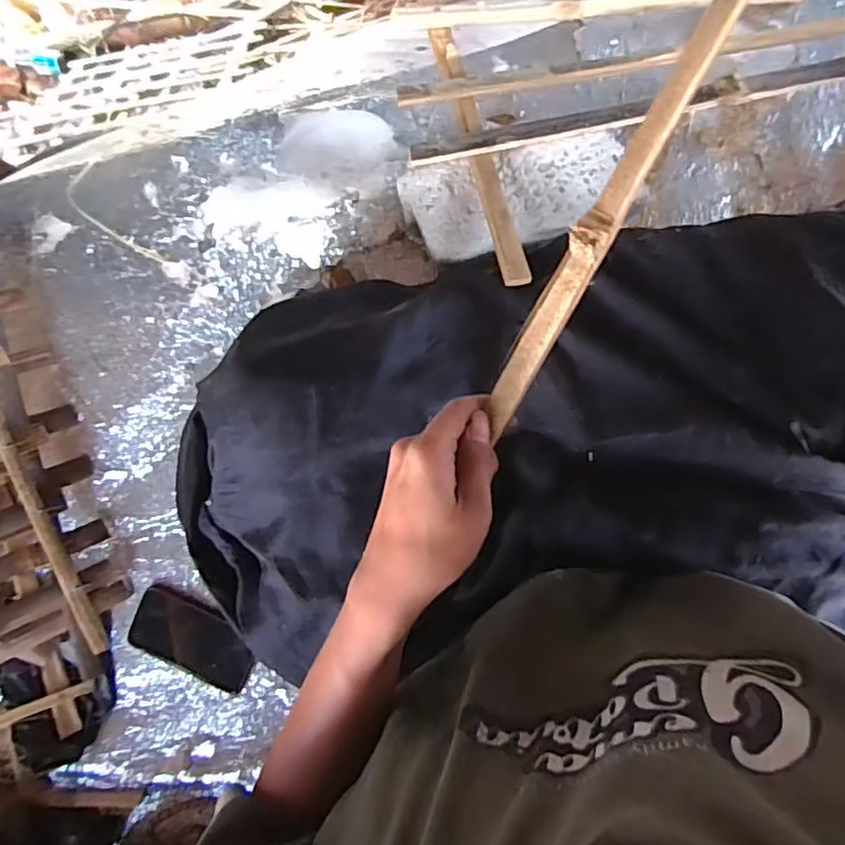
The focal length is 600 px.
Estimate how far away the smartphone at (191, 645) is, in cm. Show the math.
Edges: (137, 608), (253, 667)
Physical size parallel to the image plane ≈ 16.1 cm
Apparent size = √((253 − 137)² + (667 − 608)²) = 130 px
Depth = focal length × physical size / apparent size = 600 × 16.1 / 130 = 74.3 cm
